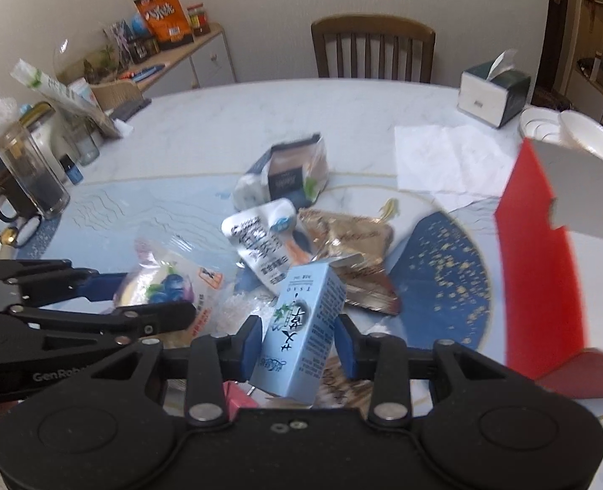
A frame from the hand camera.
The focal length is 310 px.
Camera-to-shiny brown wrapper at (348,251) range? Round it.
25 centimetres
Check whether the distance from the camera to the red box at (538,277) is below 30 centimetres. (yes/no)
yes
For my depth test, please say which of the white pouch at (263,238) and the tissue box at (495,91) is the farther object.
the tissue box
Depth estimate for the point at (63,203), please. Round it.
43 centimetres
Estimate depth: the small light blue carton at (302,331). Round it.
13 centimetres
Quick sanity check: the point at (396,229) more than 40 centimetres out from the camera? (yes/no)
no
